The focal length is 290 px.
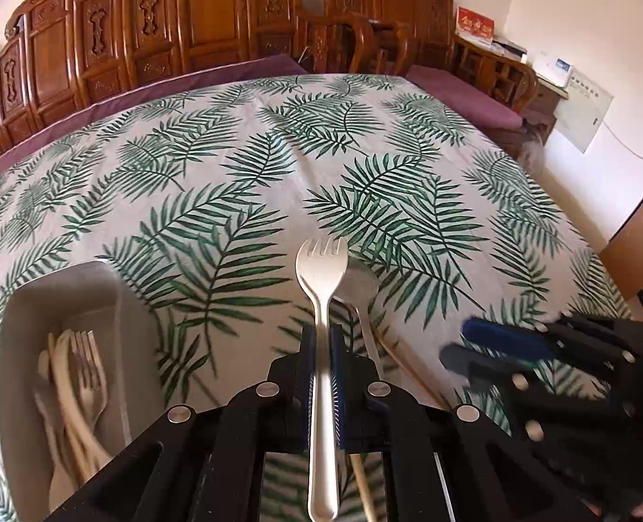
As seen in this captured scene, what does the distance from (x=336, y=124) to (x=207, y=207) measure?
219mm

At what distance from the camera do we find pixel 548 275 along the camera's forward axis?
23.5 cm

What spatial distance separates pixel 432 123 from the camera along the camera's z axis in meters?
0.40

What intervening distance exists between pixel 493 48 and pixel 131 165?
5.858ft

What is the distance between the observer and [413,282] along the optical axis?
8.51 inches

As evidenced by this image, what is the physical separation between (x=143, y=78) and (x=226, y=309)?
44.31 inches

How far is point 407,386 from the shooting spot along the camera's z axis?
167mm

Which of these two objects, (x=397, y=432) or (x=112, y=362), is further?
(x=112, y=362)

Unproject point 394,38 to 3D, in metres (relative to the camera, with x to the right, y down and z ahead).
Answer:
(0.196, -0.604, 0.582)

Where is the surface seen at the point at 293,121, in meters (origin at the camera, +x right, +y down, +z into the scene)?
(-0.038, -0.189, 0.354)

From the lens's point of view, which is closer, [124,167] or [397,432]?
[397,432]

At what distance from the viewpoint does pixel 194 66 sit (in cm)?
82.8

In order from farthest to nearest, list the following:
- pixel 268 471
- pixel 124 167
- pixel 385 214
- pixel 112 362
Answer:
1. pixel 124 167
2. pixel 385 214
3. pixel 112 362
4. pixel 268 471

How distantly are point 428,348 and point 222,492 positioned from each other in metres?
0.17

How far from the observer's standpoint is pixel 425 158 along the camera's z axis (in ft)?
1.08

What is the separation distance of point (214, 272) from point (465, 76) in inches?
58.50

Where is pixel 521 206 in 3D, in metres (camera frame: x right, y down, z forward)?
(0.259, -0.071, 0.300)

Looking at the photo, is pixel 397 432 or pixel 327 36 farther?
pixel 327 36

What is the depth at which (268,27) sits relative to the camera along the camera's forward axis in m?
0.82

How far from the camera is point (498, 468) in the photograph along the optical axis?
4.6 cm

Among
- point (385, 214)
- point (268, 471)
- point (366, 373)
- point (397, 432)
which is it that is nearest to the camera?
point (397, 432)

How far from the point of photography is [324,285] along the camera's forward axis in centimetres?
14.1

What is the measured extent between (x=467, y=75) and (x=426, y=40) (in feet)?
0.87
